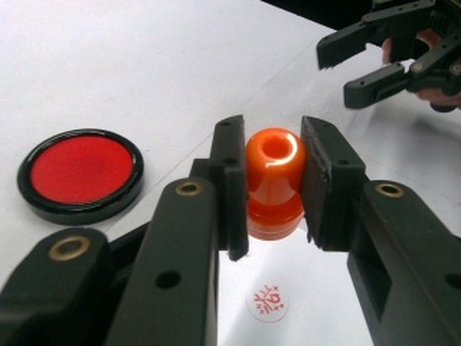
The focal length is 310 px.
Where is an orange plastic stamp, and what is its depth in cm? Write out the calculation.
Location: (274, 147)
Opposite edges: (275, 129), (275, 240)
Size in the image = 240 - 129 = 111 px
Physical size ≈ 3.9 cm
Depth = focal length * physical size / size in the image = 310 * 3.9 / 111 = 10.9 cm
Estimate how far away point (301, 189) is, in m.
0.103
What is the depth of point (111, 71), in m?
0.280
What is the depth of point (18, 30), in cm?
29.3
